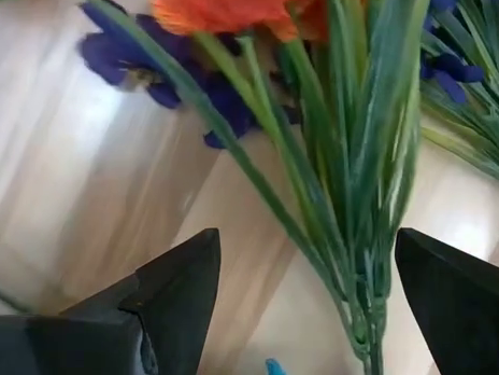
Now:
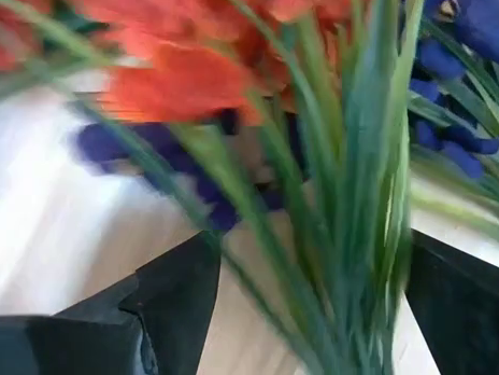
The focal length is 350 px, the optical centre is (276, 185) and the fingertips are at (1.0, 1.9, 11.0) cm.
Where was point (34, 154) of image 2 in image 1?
[29, 60]
